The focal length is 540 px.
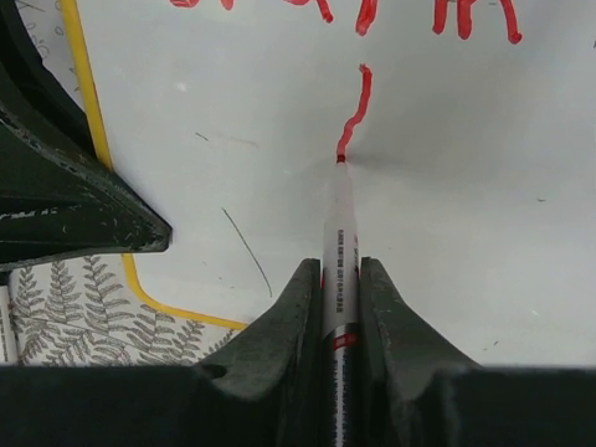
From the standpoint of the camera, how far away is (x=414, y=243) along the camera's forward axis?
20.2 centimetres

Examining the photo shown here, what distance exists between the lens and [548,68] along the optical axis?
149 millimetres

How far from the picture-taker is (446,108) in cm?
16.5

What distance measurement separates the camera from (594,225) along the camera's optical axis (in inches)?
6.90

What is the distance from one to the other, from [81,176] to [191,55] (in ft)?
0.214

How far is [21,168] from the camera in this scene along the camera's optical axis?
0.196 m

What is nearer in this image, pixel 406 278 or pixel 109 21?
pixel 109 21

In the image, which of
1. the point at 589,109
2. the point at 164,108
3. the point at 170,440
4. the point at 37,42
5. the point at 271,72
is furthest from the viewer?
the point at 37,42

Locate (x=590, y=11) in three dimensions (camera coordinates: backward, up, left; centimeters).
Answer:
(-13.7, 5.7, -7.9)

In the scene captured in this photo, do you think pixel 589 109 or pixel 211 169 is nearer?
pixel 589 109

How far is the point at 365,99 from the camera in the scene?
6.73 inches

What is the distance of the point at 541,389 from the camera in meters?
0.032

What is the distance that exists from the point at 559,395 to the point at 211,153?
0.594ft

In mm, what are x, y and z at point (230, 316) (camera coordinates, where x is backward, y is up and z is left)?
(-273, -46, 33)

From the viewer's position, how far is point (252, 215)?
0.218 m

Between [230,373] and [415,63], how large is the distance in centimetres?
11.8

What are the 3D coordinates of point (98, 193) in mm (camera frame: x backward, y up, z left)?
(-212, 12, 76)

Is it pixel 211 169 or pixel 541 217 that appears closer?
pixel 541 217

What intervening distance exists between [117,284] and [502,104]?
0.232 metres

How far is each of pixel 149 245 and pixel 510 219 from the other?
14.6 centimetres

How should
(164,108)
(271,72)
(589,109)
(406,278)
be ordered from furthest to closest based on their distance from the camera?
(406,278)
(164,108)
(271,72)
(589,109)

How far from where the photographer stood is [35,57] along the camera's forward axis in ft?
0.682

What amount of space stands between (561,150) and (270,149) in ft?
0.324
